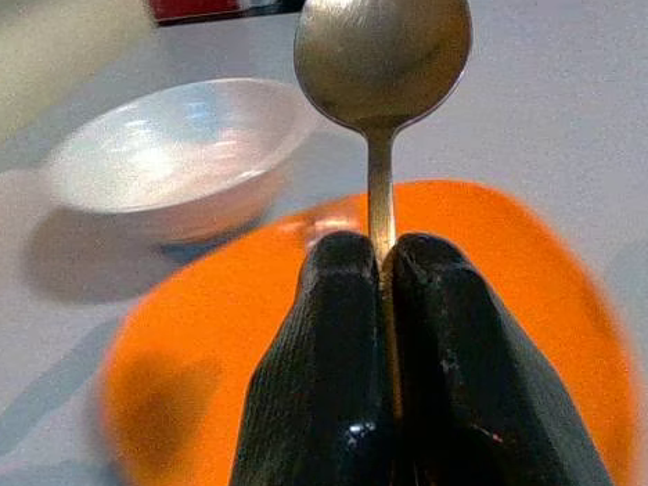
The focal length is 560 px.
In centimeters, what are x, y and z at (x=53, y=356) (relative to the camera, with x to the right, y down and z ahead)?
(-13.8, 5.8, 29.2)

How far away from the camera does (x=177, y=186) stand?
376mm

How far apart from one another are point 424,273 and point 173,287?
0.236m

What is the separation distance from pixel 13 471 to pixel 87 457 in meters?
0.034

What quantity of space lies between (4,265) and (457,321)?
374 millimetres

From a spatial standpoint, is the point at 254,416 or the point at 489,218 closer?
the point at 254,416

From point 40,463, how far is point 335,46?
21.8 centimetres

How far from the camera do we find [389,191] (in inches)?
4.75

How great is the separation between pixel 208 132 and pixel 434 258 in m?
0.322

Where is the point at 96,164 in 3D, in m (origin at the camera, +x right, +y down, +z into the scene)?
(-0.144, -0.050, 0.356)

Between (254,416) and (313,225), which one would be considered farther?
(313,225)

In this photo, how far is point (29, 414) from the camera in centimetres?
26.5

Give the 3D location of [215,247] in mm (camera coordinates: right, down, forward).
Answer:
(-63, 2, 328)

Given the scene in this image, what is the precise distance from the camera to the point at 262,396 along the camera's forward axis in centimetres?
6.7

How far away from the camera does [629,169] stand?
1.057 feet

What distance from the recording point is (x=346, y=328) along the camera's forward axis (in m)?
0.067

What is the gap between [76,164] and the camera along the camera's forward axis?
0.347 meters

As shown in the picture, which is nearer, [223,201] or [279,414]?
[279,414]

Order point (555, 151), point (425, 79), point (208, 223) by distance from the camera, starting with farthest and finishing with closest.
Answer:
point (555, 151) → point (208, 223) → point (425, 79)

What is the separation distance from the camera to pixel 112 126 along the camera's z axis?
369mm

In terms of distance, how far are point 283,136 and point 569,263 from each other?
17.4 centimetres

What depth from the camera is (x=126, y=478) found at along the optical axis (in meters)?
0.228

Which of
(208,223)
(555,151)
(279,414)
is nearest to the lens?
(279,414)
